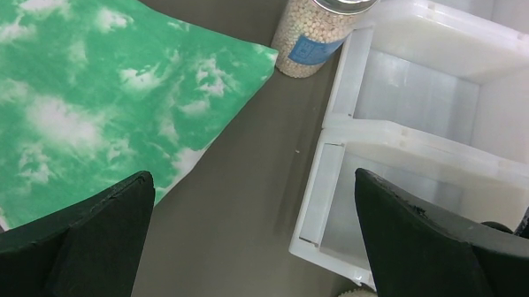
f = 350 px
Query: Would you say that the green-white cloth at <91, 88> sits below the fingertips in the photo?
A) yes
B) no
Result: B)
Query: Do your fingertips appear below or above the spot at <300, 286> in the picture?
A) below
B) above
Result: B)
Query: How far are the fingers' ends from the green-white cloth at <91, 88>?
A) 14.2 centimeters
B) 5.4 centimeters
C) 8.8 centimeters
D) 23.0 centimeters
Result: D)
